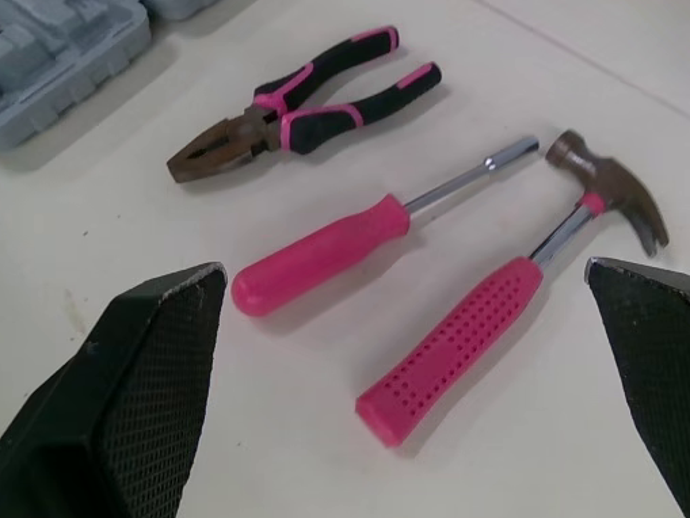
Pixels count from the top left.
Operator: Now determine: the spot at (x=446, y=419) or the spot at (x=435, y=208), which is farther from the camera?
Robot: The spot at (x=435, y=208)
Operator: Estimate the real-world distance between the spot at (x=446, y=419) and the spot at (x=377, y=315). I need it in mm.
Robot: 53 mm
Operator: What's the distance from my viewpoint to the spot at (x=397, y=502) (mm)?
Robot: 207 mm
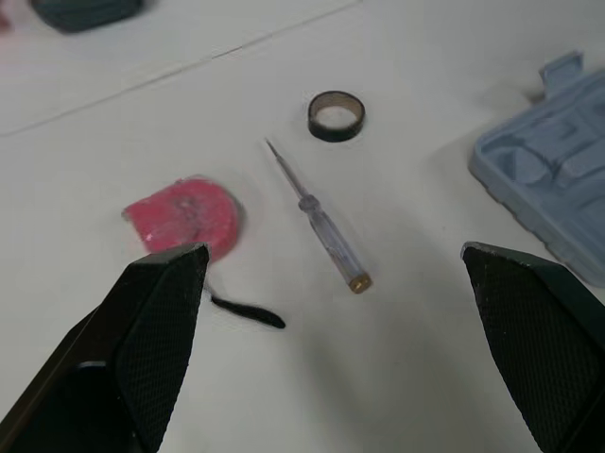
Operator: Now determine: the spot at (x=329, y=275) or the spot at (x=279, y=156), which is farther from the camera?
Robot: The spot at (x=279, y=156)
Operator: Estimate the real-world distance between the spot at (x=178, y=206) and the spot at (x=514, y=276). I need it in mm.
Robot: 195 mm
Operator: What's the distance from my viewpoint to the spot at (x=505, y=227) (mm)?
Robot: 234 mm
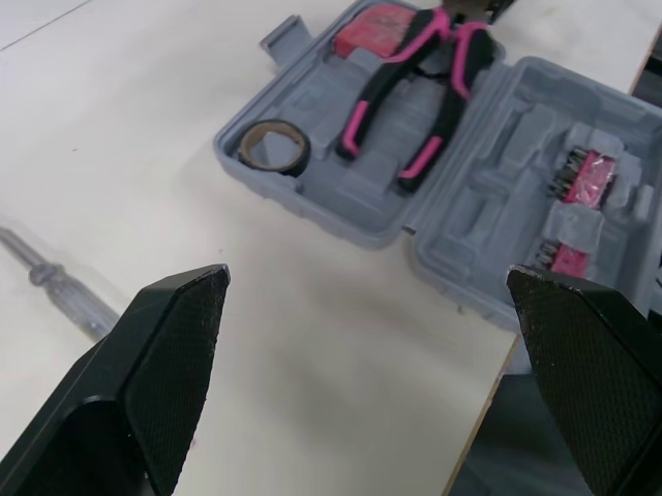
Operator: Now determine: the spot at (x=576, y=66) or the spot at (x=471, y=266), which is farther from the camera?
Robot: The spot at (x=576, y=66)
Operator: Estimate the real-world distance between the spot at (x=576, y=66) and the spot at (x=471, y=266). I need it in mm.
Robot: 225 mm
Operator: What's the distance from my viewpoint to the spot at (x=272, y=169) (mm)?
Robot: 233 mm
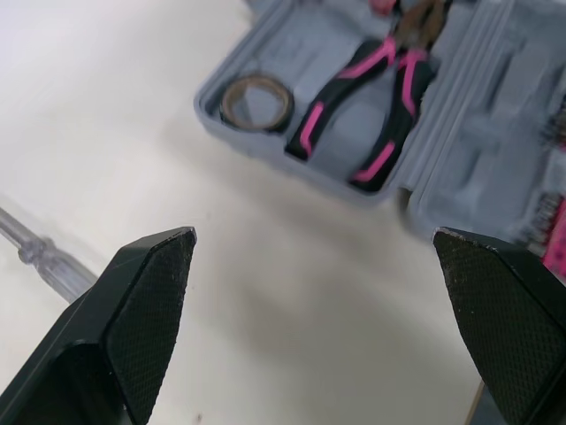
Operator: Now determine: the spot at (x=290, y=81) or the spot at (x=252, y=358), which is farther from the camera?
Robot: The spot at (x=290, y=81)
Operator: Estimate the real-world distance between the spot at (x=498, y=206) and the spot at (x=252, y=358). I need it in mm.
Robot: 153 mm
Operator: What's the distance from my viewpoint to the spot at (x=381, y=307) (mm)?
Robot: 172 mm
